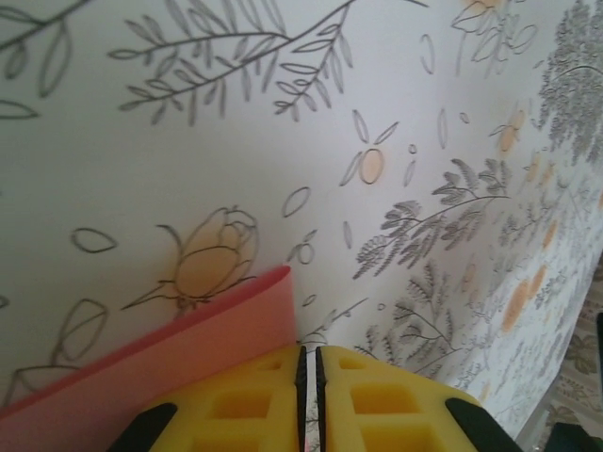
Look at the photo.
The camera depth at the point at column 368, row 132 is 9.0 cm.
The camera's distance to the point at column 545, row 130 is greater than its distance to the point at column 273, row 244 by 10.3 cm.
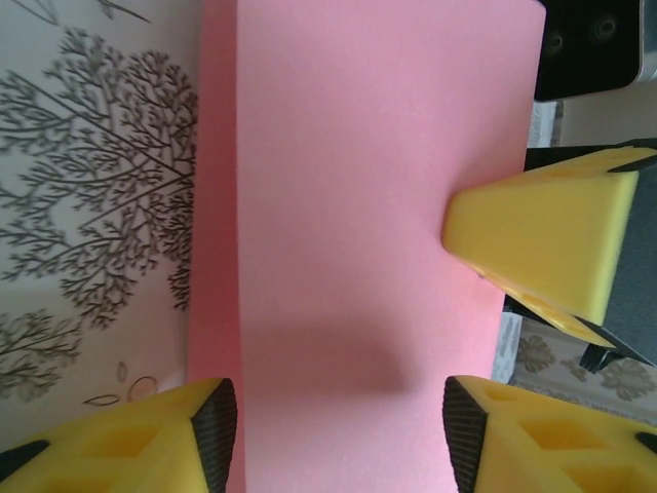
The camera depth at the point at column 31, row 440 is 6.4 cm.
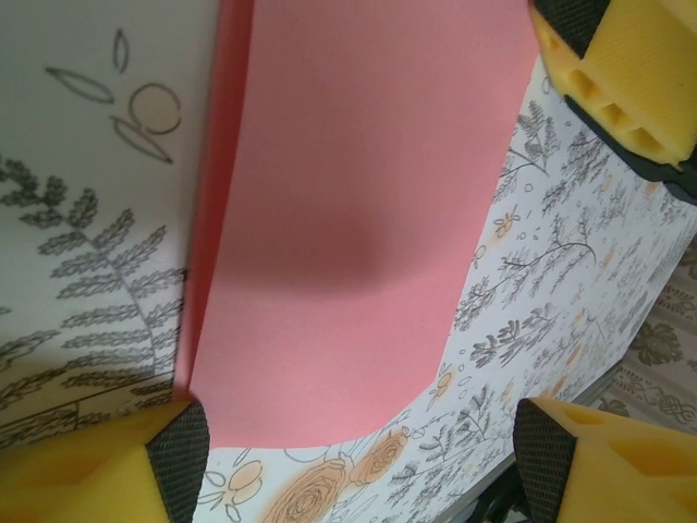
The camera depth at the point at column 645, row 388 is 62.2 cm.
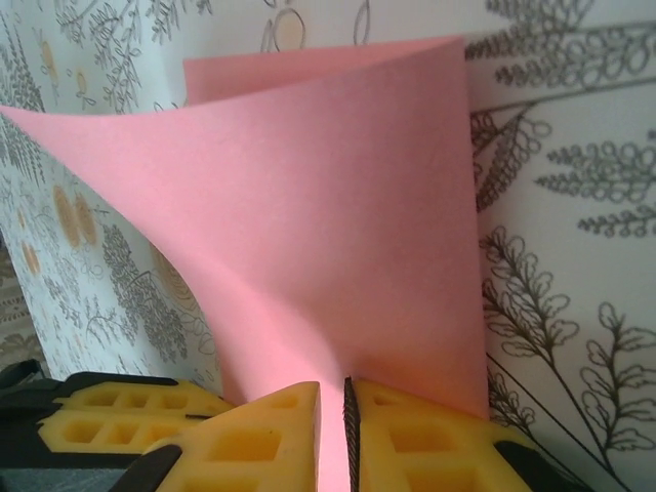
The camera depth at the point at column 123, row 277 is 19.9 cm.
